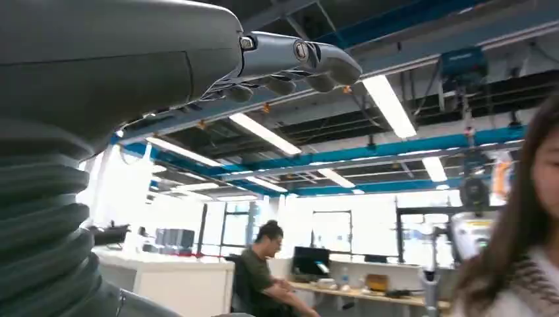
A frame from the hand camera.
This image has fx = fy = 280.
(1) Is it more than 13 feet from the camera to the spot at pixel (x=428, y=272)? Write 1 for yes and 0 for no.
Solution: 0
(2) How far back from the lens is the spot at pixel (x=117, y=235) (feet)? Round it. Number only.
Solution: 3
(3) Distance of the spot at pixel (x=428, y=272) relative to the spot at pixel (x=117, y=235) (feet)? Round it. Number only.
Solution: 5
